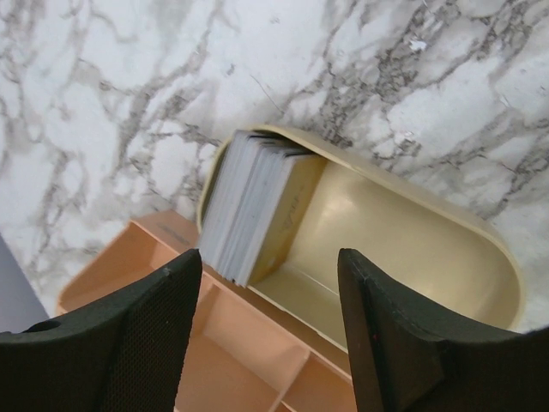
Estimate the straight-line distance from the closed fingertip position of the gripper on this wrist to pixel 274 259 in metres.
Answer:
0.10

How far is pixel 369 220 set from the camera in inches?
9.49

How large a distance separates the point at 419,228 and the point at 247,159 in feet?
0.38

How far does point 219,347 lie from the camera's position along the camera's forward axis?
0.28 meters

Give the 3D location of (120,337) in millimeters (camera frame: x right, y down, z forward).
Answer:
(-32, 27, 77)

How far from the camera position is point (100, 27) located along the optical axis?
31.5 centimetres

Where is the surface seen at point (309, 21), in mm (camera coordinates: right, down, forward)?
(22, -117, 236)

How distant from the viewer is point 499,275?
0.692 feet

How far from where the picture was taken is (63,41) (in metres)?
0.34

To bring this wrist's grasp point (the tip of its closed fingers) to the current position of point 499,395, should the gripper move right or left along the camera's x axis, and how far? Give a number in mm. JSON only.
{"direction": "right", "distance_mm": 31}

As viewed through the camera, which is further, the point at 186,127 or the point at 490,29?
the point at 186,127

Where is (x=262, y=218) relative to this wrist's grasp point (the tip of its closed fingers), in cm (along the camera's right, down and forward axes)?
(-0.4, -1.3, 6.1)

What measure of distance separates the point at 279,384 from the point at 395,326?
21.9 centimetres

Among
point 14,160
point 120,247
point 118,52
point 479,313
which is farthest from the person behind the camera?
point 14,160

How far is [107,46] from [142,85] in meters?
0.05

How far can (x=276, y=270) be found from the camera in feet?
0.86

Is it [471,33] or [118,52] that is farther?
[118,52]

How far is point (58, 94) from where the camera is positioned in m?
0.35

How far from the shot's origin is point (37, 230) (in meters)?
0.41

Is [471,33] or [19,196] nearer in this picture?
[471,33]

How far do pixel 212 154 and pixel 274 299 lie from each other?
12.0 cm

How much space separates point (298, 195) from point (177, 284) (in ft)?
0.40

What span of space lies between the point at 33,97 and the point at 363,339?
1.305ft

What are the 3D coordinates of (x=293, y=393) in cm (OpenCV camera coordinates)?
(1.2, 11.4, 22.4)

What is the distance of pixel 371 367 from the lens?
0.319 feet

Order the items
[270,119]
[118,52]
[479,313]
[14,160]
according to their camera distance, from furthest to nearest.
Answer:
[14,160] > [118,52] > [270,119] > [479,313]

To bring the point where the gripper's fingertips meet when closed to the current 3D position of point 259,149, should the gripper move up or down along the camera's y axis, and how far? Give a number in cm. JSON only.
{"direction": "up", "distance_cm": 5.1}
